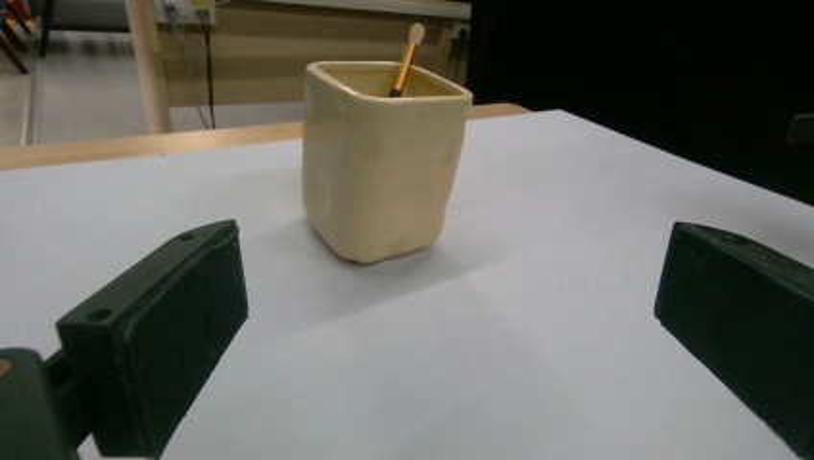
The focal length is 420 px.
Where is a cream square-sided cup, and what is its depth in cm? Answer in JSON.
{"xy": [383, 142], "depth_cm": 22.3}
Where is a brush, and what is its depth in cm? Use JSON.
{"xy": [402, 68], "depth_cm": 28.6}
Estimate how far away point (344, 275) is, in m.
0.268
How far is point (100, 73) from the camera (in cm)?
272.5
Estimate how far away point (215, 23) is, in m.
1.378
